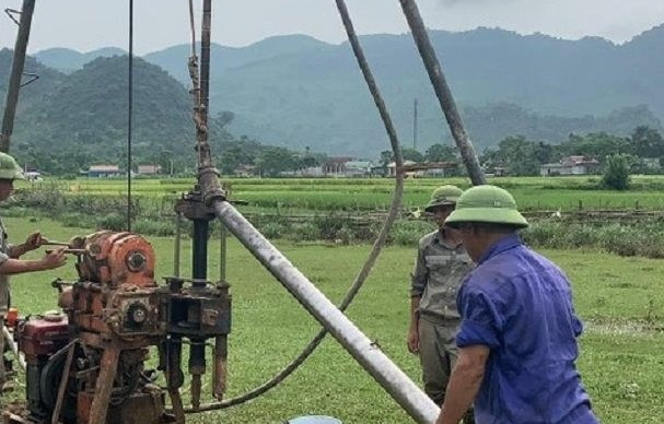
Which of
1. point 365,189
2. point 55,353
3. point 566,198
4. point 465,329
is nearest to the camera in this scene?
point 465,329

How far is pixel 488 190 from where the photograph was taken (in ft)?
13.7

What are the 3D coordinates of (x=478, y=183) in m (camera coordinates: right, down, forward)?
(0.92, -0.18, 5.90)

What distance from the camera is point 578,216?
1361 inches

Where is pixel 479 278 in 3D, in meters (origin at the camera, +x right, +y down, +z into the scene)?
(0.63, 0.28, 3.98)

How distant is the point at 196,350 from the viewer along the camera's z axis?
674 cm

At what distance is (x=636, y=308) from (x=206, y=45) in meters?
12.2

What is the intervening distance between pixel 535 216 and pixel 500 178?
4184cm

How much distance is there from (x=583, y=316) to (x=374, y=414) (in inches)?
331

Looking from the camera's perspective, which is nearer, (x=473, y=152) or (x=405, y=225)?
(x=473, y=152)

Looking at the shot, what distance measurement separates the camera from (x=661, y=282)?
2052 centimetres

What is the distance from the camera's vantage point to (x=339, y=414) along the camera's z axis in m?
8.48

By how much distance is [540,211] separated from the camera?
36.5m

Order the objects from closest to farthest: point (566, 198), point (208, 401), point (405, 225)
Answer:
point (208, 401) < point (405, 225) < point (566, 198)

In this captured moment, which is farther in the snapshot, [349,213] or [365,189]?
[365,189]

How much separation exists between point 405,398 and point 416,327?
10.1 ft

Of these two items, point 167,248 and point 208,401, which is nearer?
point 208,401

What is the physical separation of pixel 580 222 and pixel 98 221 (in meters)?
17.9

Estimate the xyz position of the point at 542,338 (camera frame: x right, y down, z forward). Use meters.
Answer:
(0.87, 0.53, 3.92)

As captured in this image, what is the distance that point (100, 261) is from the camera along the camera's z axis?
254 inches

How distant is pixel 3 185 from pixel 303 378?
4.55 m

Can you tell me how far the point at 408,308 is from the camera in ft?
53.5

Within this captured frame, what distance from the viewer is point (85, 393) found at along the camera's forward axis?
653 cm
